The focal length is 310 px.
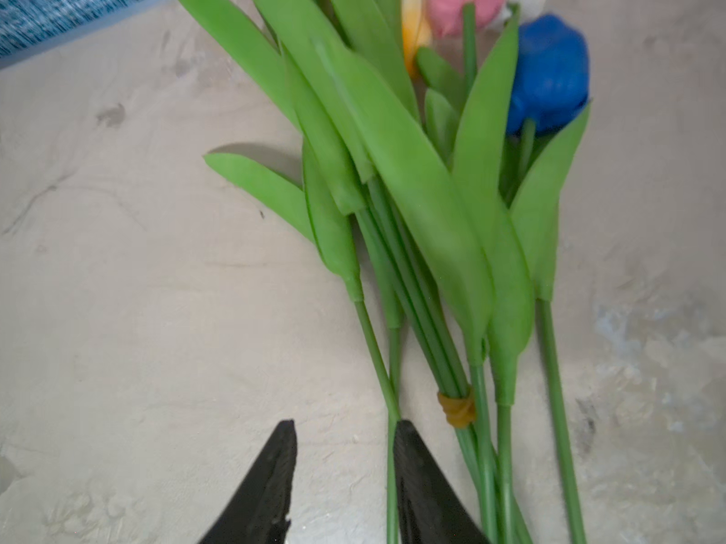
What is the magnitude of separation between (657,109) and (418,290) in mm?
147

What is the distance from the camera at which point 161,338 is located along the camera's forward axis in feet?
0.55

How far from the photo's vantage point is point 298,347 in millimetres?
159

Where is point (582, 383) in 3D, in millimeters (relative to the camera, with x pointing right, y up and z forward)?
(97, -46, 143)

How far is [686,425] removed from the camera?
0.447 feet

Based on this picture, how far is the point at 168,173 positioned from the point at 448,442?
21.0 cm

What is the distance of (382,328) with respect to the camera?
0.509 feet

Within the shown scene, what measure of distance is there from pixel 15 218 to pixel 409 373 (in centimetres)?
27.3

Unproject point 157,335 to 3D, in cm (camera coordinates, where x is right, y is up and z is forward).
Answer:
(-11.8, -3.4, 16.9)

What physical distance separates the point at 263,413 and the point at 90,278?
136 millimetres

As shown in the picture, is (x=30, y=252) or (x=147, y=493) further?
(x=30, y=252)

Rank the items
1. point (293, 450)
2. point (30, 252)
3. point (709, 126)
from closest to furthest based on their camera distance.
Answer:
point (293, 450) < point (709, 126) < point (30, 252)

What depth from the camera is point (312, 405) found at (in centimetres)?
15.4

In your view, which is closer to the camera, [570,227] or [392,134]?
[392,134]

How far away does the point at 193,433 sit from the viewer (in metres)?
0.16

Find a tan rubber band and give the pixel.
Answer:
(456, 407)

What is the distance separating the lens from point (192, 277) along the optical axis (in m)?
0.17

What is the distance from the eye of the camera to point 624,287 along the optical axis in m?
0.15
